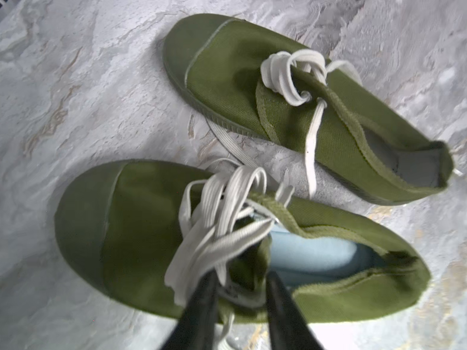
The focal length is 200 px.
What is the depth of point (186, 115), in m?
0.20
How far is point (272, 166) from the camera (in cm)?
19.5
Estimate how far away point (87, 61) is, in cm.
19.5
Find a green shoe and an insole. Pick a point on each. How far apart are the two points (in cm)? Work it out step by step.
Green shoe: at (236, 69), depth ≈ 17.0 cm
Insole: at (326, 259), depth ≈ 15.3 cm
Offset across the image ≈ 16.0 cm
Depth offset = 17.0 − 15.3 = 1.7 cm
Total distance = √(offset across the image² + depth offset²) = √(16.0² + 1.7²) = 16.1 cm
